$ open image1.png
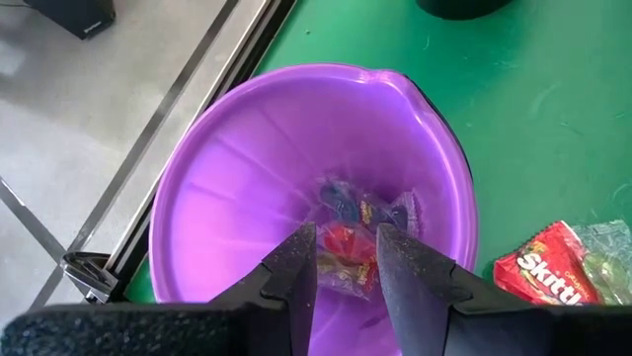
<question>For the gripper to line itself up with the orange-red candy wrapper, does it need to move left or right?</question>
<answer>right</answer>
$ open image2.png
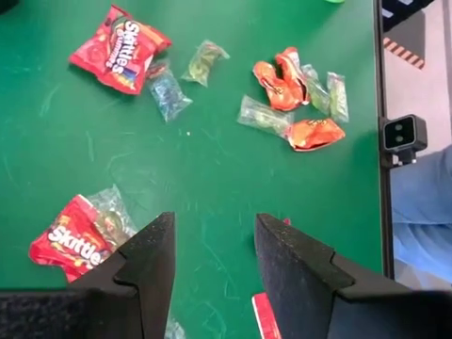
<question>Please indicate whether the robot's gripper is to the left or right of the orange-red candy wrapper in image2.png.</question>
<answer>right</answer>
